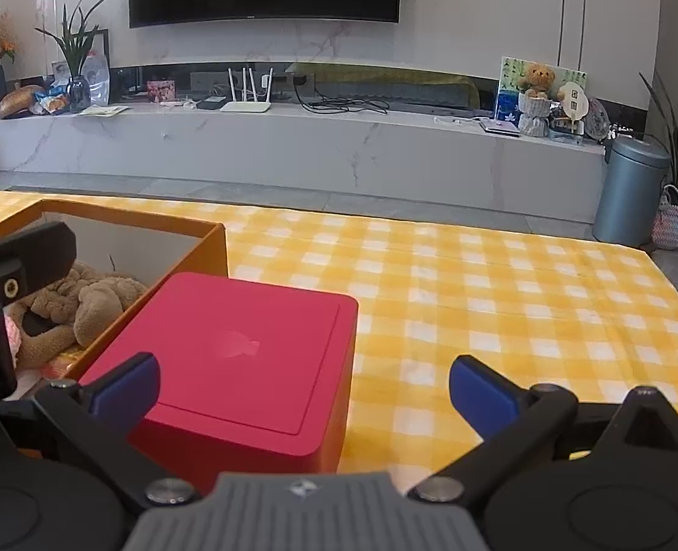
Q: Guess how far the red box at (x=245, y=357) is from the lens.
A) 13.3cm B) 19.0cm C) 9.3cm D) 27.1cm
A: B) 19.0cm
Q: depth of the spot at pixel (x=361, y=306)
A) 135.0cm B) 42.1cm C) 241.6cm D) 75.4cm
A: B) 42.1cm
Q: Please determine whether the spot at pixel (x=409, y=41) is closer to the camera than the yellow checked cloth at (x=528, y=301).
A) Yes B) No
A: B) No
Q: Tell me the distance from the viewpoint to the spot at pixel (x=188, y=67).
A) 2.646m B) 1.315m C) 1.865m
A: C) 1.865m
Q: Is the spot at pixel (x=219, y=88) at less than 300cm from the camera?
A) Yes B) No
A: A) Yes
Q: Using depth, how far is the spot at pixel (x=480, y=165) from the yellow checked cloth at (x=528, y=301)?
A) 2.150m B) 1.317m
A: B) 1.317m
